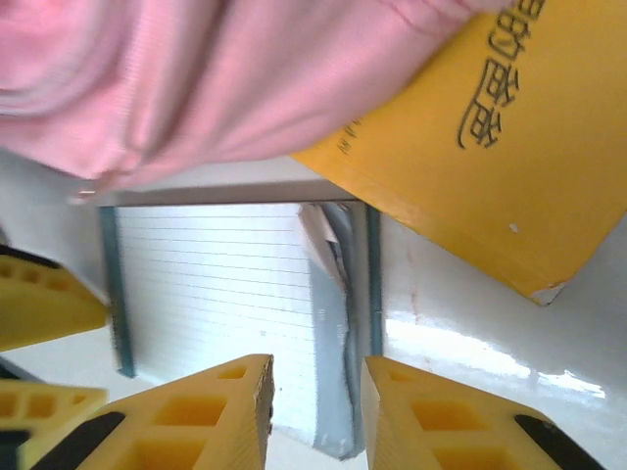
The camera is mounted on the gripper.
[INFO] depth reading for the spot at (147, 25) (centimetres): 7.7
[INFO] estimated depth of the spot at (66, 324) (centimetres): 20.2
[INFO] depth of the spot at (335, 20) (centimetres): 8.2
